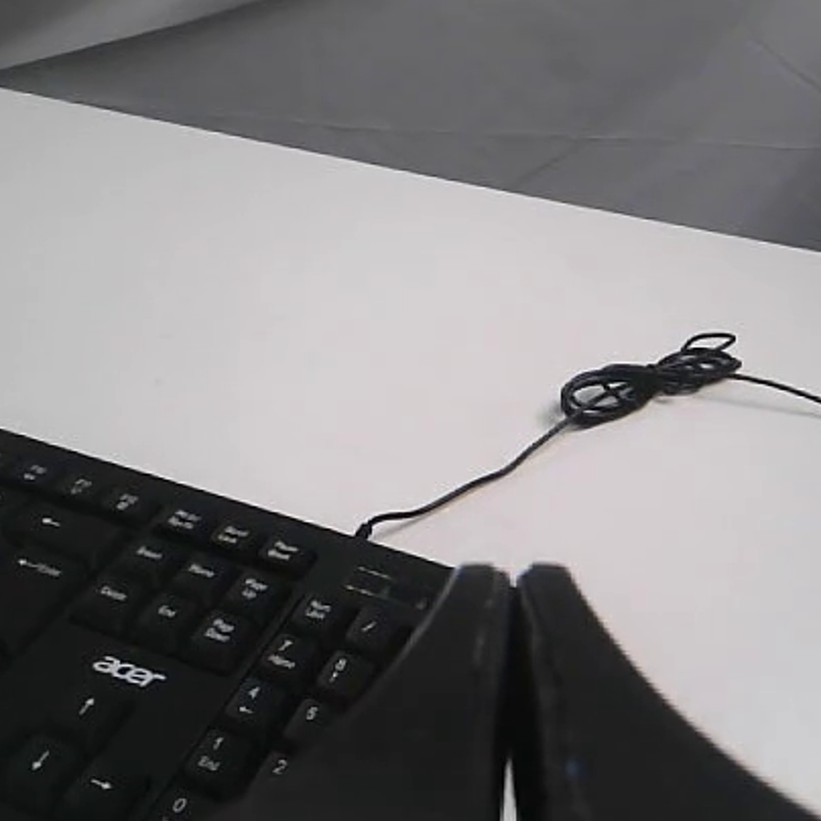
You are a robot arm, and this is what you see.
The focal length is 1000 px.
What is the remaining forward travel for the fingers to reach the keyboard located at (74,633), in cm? About 16.6 cm
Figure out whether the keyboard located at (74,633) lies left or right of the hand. Left
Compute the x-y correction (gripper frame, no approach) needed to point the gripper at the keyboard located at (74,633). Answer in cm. Left by 12.9 cm / down by 9.9 cm
